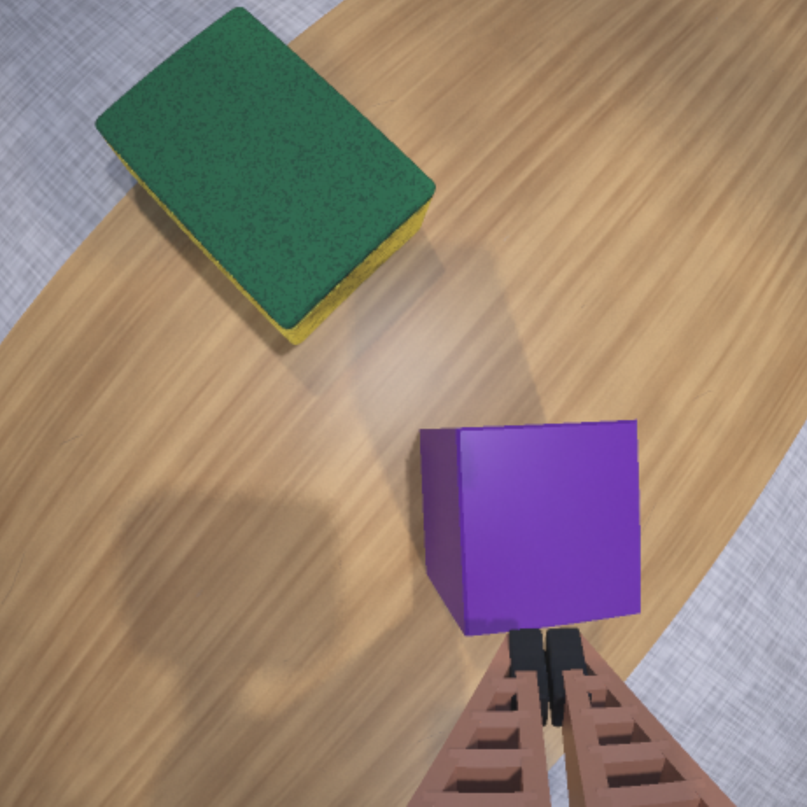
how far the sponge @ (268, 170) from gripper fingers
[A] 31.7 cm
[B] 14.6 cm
B
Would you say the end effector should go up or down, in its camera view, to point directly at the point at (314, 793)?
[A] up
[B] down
B
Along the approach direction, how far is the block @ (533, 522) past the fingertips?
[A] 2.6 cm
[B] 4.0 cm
B
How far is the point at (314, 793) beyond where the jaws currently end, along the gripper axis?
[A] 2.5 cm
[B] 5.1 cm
B
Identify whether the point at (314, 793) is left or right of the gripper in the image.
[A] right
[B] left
B
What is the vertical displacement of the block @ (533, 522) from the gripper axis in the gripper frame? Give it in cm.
up by 0.4 cm
